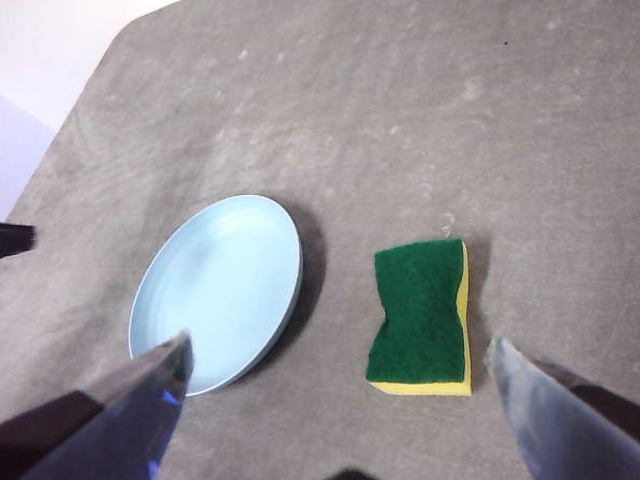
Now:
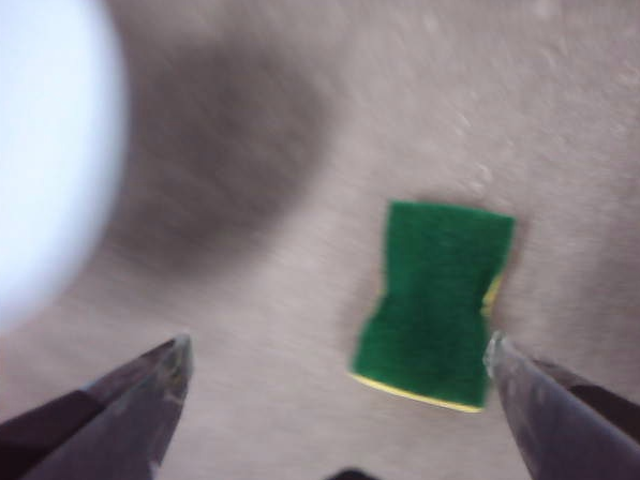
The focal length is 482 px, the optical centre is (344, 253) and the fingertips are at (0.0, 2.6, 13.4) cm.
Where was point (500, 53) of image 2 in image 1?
[445, 133]
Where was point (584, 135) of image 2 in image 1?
[518, 169]
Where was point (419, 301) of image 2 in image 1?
[404, 315]
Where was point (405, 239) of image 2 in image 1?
[387, 275]
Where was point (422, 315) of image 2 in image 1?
[407, 324]
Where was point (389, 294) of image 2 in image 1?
[385, 318]
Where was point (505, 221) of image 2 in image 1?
[455, 242]
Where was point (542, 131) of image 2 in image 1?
[486, 176]
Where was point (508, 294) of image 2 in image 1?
[484, 299]
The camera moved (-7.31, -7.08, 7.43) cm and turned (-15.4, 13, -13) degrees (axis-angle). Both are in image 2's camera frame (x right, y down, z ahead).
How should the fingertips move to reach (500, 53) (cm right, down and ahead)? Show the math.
Match in image 1: (445, 133)
Lens distortion: small
With the camera's turn undone = (445, 133) rotated by (15.4, -13, 13) degrees = (381, 5)
Disparity in x = 381 - 500 = -119 px
Pixels from centre = 381 - 344 = 37 px
Depth = (focal length · move right - pixels from centre · move ahead) / disparity = (482 · (-7.31) - 37 · 7.43) / (-119) = (-3523.42 - 274.91) / (-119) = -3798.33 / (-119) = 31.9 cm
Right of the camera = (x - centre x) · depth / focal length = (500 - 344) · 31.9 / 482 = 10.3 cm
Down from the camera = (y - centre y) · depth / focal length = (53 - 253) · 31.9 / 482 = -13.2 cm
From the fingertips = (right, down, depth) - fingertips = (10.3, -13.2, 31.9) - (0.0, 2.6, 13.4) = (10.3, -15.8, 18.5) cm
Between the fingers? no
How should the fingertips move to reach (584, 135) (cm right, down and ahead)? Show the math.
Match in image 1: (518, 169)
Lens distortion: small
With the camera's turn undone = (518, 169) rotated by (15.4, -13, 13) degrees = (440, 67)
Disparity in x = 440 - 584 = -144 px
Pixels from centre = 440 - 344 = 96 px
Depth = (focal length · move right - pixels from centre · move ahead) / disparity = (482 · (-7.31) - 96 · 7.43) / (-144) = (-3523.42 - 713.28) / (-144) = -4236.7 / (-144) = 29.4 cm
Right of the camera = (x - centre x) · depth / focal length = (584 - 344) · 29.4 / 482 = 14.6 cm
Down from the camera = (y - centre y) · depth / focal length = (135 - 253) · 29.4 / 482 = -7.2 cm
From the fingertips = (right, down, depth) - fingertips = (14.6, -7.2, 29.4) - (0.0, 2.6, 13.4) = (14.6, -9.8, 16.0) cm
Between the fingers? no
